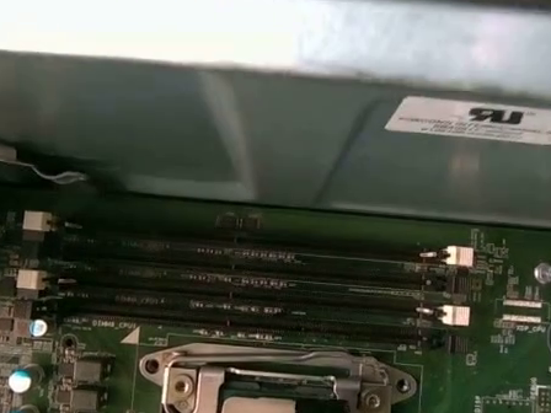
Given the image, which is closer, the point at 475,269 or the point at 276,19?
the point at 276,19

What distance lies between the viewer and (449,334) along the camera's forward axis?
169 millimetres

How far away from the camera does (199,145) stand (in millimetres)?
127

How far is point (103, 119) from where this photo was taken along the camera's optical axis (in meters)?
0.11

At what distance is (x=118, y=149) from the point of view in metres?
0.14

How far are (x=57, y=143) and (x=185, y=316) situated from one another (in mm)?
77

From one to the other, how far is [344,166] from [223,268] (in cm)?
8.2

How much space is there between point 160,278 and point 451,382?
116 millimetres

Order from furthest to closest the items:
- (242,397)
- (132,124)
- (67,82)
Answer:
1. (242,397)
2. (132,124)
3. (67,82)

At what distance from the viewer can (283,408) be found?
16.9 centimetres

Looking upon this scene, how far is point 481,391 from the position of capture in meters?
0.18

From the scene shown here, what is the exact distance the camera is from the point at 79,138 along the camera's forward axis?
0.433ft

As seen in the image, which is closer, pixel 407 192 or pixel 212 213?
pixel 407 192

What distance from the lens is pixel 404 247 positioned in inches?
7.19

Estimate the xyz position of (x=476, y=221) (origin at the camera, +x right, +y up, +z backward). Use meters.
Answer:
(0.076, -0.006, -0.182)

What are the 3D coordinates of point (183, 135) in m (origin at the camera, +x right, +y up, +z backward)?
(-0.022, 0.017, -0.120)

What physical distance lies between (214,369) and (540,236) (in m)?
0.13

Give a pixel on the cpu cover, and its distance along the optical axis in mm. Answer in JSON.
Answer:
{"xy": [274, 368], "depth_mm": 177}

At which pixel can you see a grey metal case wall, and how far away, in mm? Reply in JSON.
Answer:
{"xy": [207, 130], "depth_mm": 112}
